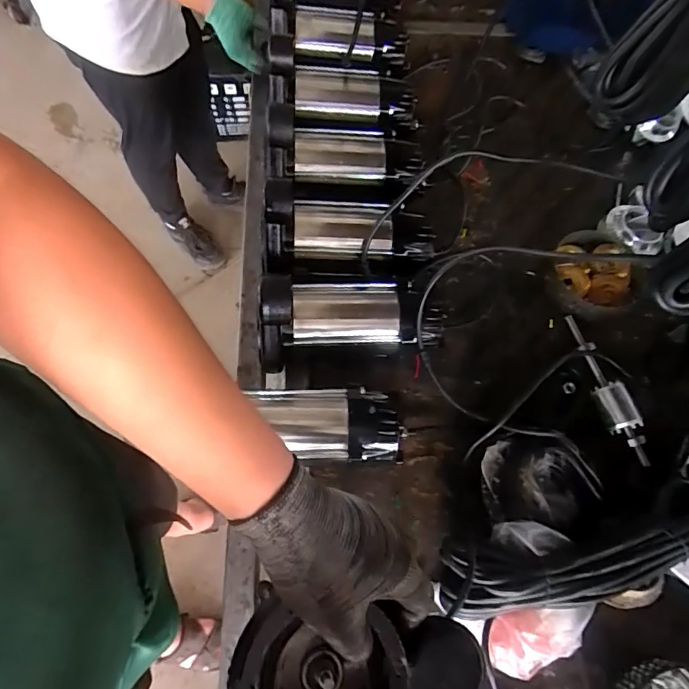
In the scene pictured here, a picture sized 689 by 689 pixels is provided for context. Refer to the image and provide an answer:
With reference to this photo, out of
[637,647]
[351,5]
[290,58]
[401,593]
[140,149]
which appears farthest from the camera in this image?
[140,149]

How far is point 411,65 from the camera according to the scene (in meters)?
0.843

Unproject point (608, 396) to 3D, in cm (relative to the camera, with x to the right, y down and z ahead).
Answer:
(34.5, 6.8, 60.3)

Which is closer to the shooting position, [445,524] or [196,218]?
[445,524]

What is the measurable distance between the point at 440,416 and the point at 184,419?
401mm

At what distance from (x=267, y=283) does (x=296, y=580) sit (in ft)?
1.018

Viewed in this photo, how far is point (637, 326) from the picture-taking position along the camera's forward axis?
68.2cm

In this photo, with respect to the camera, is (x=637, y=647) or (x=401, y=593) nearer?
(x=401, y=593)

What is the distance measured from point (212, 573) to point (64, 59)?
2.191 m

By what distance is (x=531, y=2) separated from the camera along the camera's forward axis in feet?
2.989

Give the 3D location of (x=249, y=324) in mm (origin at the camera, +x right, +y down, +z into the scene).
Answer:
(-133, -28, 649)

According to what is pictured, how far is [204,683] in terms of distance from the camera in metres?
1.138

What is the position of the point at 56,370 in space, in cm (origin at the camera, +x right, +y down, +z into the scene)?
(-16.9, 1.6, 27.1)

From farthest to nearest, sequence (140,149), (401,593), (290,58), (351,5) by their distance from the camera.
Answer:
(140,149)
(351,5)
(290,58)
(401,593)

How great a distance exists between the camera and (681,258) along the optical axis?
0.979 ft

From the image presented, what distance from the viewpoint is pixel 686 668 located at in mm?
503

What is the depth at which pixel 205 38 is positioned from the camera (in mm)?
1270

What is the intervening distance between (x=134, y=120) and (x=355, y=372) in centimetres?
91.1

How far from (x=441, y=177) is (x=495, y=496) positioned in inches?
19.29

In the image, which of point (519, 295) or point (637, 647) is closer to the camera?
point (637, 647)

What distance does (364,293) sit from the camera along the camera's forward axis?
23.14 inches

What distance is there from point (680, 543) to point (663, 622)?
0.128 m

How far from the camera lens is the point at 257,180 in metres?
0.756
